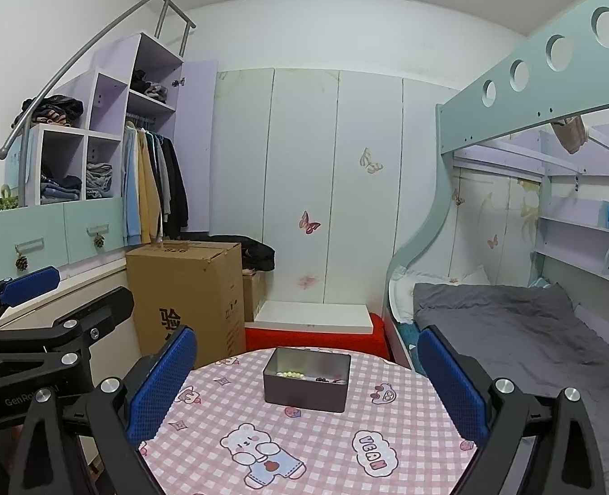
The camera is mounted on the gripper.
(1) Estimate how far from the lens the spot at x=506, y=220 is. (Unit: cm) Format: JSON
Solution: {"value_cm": 149.7}
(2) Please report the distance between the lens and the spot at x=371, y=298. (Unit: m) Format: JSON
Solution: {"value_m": 1.691}
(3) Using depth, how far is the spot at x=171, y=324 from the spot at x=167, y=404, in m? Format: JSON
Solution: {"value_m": 1.112}
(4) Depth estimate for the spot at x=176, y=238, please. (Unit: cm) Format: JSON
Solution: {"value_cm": 148.3}
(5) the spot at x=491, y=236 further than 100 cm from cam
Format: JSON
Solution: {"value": true}
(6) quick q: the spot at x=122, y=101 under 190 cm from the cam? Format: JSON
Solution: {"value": true}
